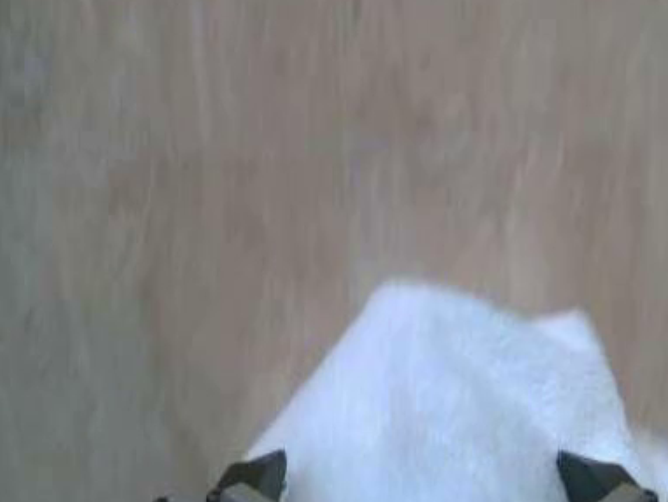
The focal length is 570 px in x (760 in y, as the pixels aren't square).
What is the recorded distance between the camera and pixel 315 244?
0.282 metres

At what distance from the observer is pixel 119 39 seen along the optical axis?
265mm

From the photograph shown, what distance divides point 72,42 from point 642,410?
1.034 feet

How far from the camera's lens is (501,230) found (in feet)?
0.893

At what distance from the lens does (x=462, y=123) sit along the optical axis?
0.856ft

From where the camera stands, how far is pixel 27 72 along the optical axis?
0.893ft

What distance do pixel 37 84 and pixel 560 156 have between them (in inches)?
9.54

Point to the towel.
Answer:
(459,392)

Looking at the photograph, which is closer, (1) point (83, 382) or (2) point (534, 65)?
(2) point (534, 65)

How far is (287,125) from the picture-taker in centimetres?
26.8

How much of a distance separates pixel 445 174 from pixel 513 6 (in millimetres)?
63

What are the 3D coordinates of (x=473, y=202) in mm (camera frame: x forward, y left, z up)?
(270, -68, 18)

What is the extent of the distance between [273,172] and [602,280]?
0.169 metres

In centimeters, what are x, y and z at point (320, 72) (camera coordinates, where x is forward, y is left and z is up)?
(26.1, 0.5, 6.0)

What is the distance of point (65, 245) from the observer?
0.293 m

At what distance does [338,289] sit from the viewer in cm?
28.7

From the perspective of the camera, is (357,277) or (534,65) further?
(357,277)

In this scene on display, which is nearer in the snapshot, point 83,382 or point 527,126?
point 527,126
